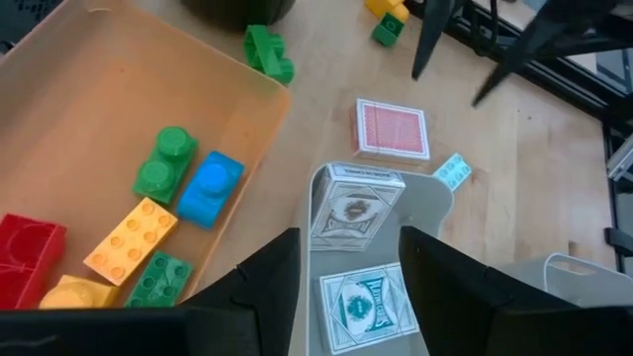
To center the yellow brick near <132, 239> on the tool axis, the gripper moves 0.156m to the left and 0.072m down.
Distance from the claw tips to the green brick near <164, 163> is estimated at 0.203m.
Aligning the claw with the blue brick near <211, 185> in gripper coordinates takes 0.094m to the left and 0.032m down.
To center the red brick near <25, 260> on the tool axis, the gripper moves 0.206m to the left and 0.066m down.
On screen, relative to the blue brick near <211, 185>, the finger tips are lower.
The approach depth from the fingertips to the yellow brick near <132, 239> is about 0.120m.
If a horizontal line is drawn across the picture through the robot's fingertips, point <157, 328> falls below it.
